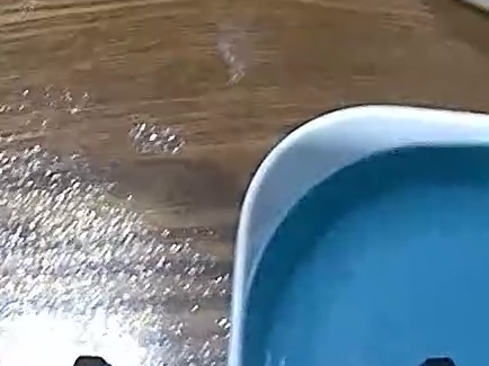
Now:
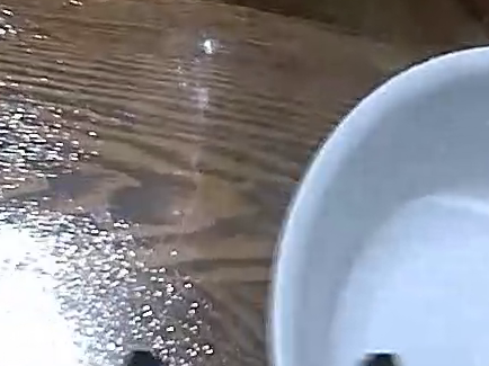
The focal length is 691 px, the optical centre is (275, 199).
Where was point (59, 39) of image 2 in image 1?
out of view
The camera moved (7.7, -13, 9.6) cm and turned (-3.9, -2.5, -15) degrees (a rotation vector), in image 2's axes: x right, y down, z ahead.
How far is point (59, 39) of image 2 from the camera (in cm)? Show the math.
Same point in image 1: out of view, so can't triangulate
Estimated depth ~ 18.0 cm
